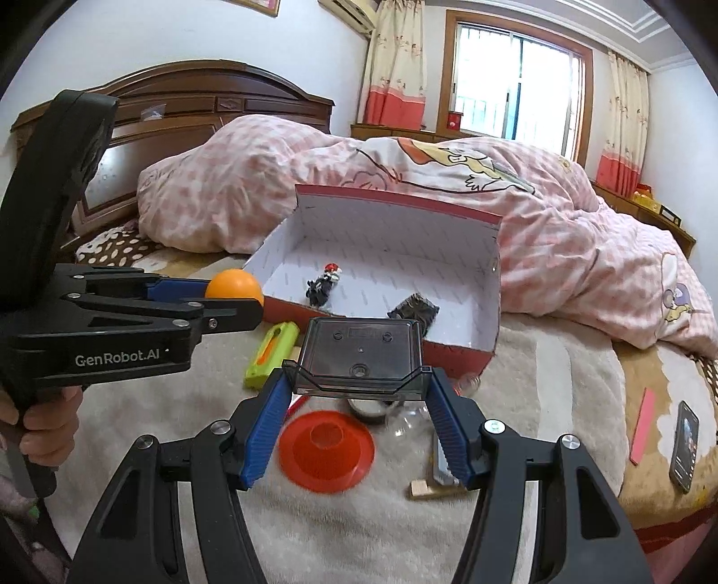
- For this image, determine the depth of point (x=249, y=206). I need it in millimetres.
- The depth is 405 millimetres.
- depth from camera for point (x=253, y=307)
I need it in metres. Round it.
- The camera is 0.15 metres from point (x=253, y=307).
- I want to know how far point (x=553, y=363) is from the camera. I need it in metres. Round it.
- Looks like 0.26 metres.
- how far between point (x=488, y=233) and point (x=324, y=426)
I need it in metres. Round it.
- Best guess: 0.28 metres.
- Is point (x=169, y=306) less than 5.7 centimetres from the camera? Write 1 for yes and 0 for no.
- 0
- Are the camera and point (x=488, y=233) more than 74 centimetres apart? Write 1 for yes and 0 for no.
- 0
